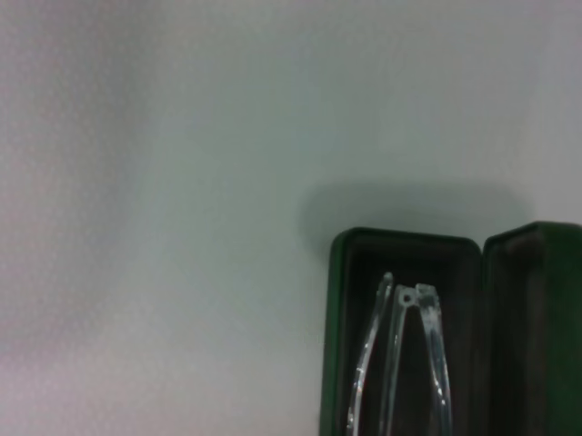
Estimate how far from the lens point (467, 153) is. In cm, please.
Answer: Maybe 28.0 centimeters.
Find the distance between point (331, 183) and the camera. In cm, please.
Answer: Approximately 25.6 centimeters.
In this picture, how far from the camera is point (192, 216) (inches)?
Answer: Approximately 9.2 inches.
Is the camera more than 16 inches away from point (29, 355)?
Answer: No.
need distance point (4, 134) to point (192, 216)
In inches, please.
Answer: It comes to 3.1 inches.
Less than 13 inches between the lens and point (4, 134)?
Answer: Yes.
